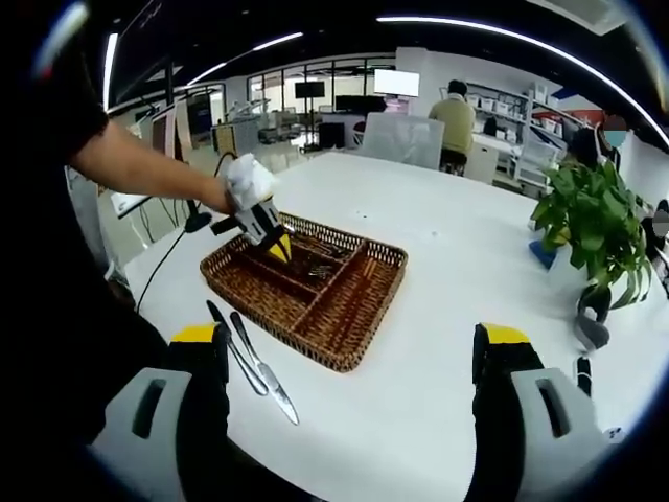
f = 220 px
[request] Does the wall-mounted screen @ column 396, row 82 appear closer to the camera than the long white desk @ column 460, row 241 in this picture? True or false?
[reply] false
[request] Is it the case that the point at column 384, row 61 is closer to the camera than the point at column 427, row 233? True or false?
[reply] false
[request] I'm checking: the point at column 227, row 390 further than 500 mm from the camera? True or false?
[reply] false
